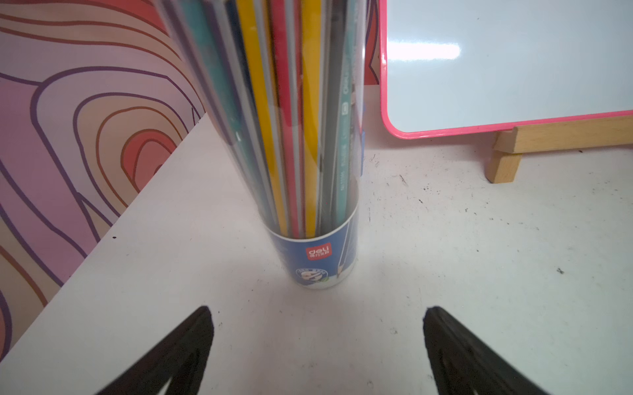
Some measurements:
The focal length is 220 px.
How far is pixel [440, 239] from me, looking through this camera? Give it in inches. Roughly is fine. 7 inches.
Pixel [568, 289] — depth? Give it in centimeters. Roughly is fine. 15 centimeters.
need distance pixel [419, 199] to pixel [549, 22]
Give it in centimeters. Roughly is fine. 16 centimeters.
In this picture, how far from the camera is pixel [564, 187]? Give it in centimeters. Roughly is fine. 21 centimeters.
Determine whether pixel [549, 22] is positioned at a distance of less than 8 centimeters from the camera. No.
